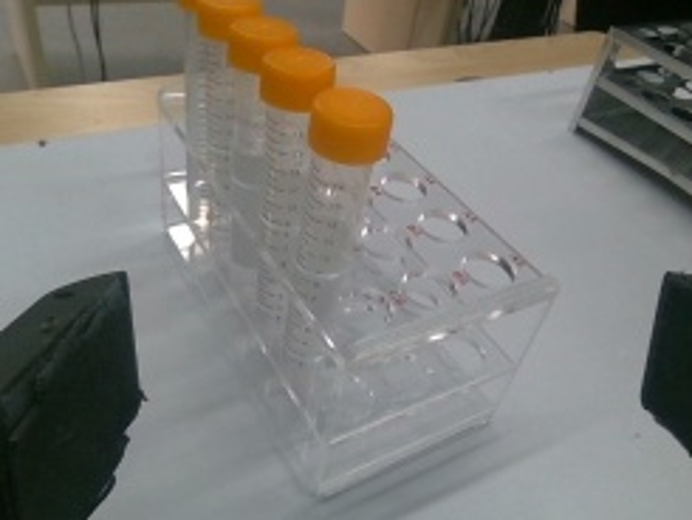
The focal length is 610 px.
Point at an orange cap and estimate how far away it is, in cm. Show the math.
Position in the image: (351, 128)
Edges: (309, 125), (391, 125)
Span in pixels = 391 - 309 = 82 px
Actual span ≈ 2.0 cm
Depth = focal length * actual span / span in pixels = 610 * 2.0 / 82 = 14.9 cm
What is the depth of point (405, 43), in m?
1.932
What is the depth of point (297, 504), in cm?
20.3
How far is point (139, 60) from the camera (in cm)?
197.5
